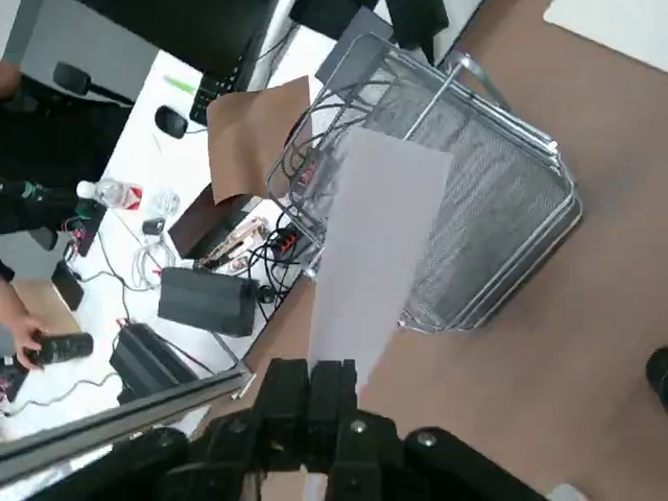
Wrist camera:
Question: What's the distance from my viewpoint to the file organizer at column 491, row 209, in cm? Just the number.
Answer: 49.7

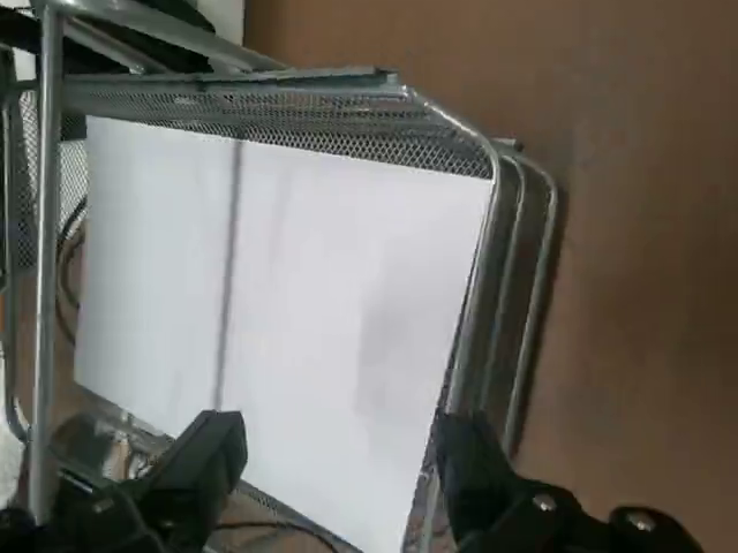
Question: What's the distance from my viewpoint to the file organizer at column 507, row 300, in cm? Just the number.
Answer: 27.4

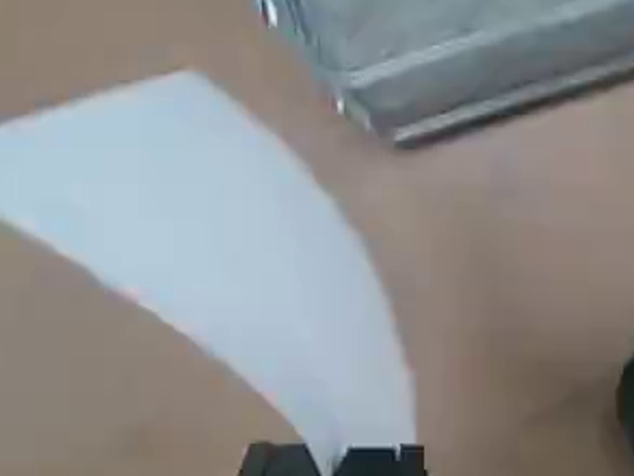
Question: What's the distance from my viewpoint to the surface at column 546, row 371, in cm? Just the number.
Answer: 58.3

